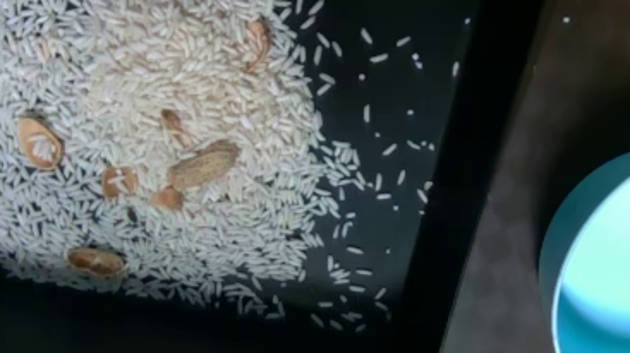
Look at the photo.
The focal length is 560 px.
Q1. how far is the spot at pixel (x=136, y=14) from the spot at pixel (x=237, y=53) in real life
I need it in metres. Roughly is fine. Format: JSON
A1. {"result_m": 0.04}

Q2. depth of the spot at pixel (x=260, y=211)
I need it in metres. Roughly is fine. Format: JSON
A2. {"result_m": 0.23}

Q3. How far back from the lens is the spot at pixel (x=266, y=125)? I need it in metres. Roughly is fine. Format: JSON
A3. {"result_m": 0.21}

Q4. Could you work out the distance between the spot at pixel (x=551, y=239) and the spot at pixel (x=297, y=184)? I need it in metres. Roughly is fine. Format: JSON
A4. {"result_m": 0.10}

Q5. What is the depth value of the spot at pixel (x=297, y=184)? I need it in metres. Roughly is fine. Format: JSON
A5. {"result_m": 0.22}

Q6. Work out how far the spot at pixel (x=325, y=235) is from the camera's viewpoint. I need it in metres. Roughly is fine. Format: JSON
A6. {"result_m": 0.23}

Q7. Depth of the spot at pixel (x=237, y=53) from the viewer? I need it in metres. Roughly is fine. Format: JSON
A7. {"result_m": 0.21}

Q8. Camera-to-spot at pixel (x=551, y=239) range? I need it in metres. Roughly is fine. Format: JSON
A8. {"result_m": 0.21}

